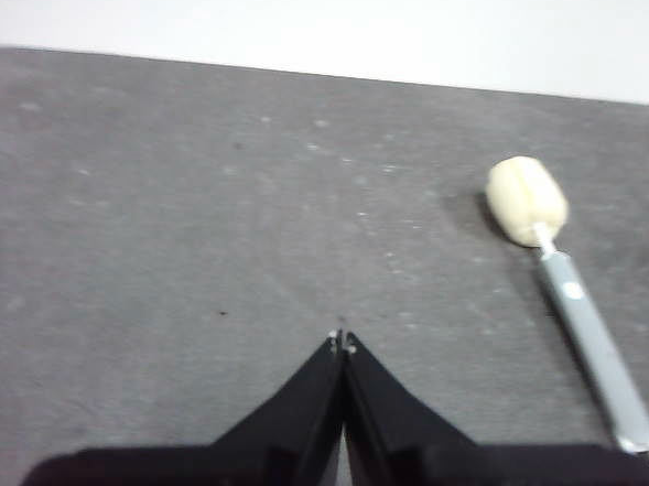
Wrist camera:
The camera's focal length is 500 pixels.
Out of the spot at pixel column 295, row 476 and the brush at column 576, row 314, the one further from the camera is the brush at column 576, row 314.
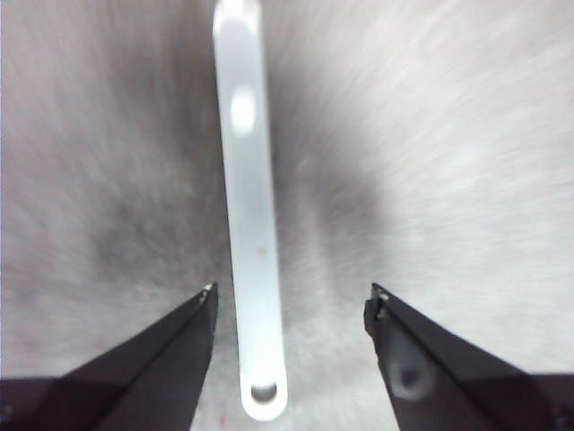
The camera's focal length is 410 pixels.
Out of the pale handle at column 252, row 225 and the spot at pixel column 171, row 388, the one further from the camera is the pale handle at column 252, row 225.
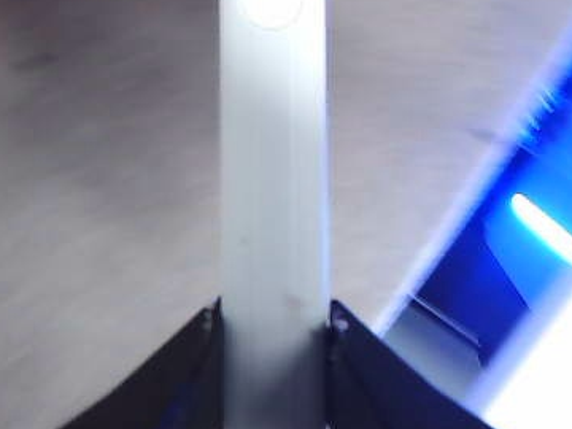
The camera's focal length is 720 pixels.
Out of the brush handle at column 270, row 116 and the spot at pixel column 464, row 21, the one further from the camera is the spot at pixel column 464, row 21.
